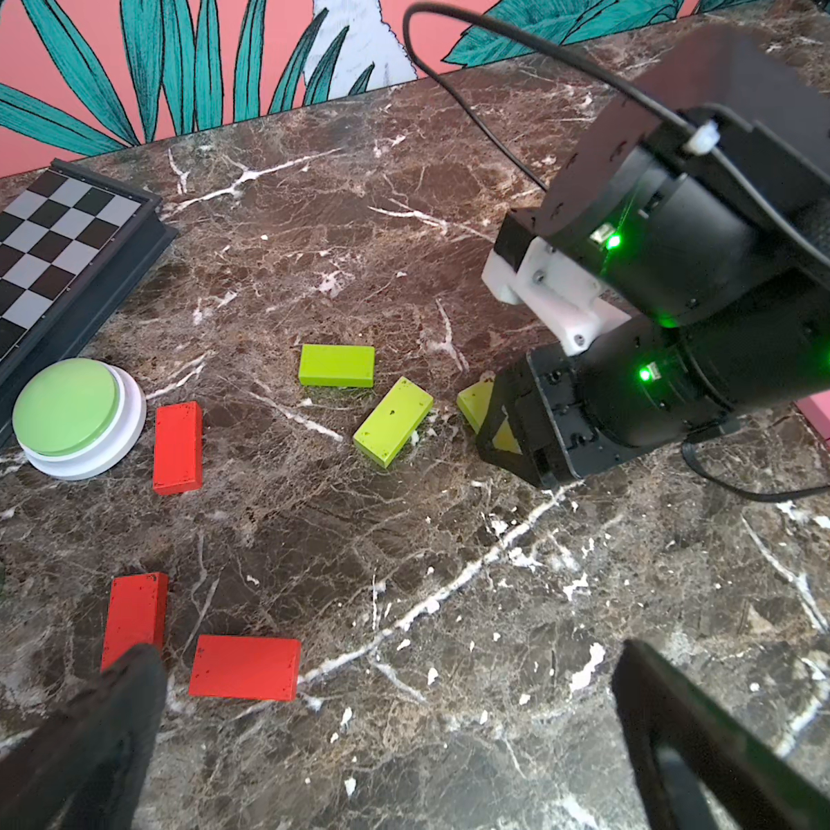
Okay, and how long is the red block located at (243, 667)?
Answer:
Approximately 0.061 m
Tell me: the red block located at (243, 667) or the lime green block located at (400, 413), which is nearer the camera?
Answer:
The red block
